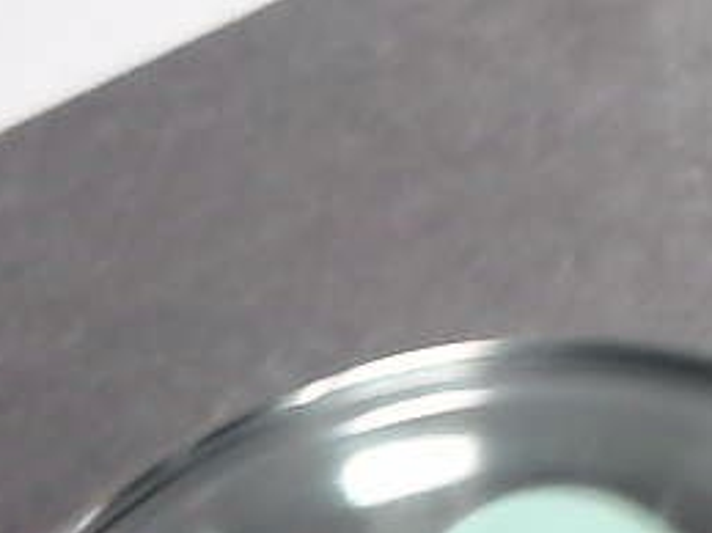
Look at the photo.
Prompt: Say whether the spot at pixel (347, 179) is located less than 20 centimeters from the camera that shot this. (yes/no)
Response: no

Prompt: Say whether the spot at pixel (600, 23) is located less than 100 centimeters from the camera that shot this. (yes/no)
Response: yes

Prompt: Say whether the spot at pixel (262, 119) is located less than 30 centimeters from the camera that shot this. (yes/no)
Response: no

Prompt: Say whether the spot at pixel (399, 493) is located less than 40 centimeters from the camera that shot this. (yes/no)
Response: yes

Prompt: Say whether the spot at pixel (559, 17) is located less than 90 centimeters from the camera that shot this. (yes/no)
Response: yes

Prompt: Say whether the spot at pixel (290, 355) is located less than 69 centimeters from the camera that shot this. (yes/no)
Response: yes

